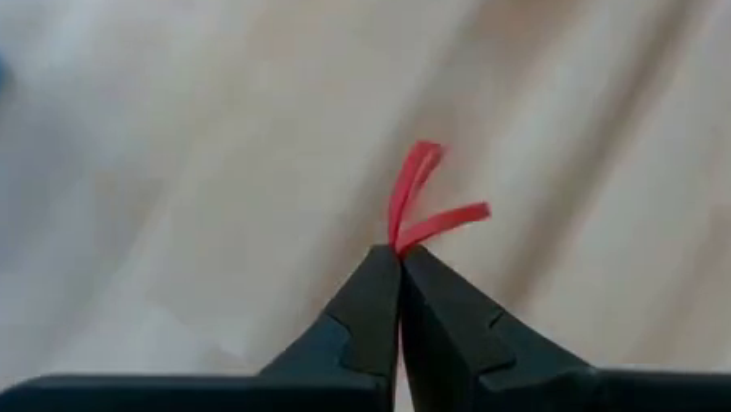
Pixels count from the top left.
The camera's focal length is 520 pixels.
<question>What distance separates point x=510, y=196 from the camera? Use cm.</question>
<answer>approx. 22.1 centimetres</answer>
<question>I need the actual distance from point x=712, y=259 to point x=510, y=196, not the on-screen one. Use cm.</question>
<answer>approx. 8.9 centimetres</answer>
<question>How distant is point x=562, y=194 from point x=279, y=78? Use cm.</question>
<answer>approx. 12.9 centimetres</answer>
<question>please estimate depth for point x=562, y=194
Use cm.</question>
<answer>approx. 22.2 centimetres</answer>
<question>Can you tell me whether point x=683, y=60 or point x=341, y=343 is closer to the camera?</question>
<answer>point x=341, y=343</answer>
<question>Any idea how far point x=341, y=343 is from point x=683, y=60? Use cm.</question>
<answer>approx. 22.9 centimetres</answer>
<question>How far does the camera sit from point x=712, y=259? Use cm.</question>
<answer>approx. 22.2 centimetres</answer>
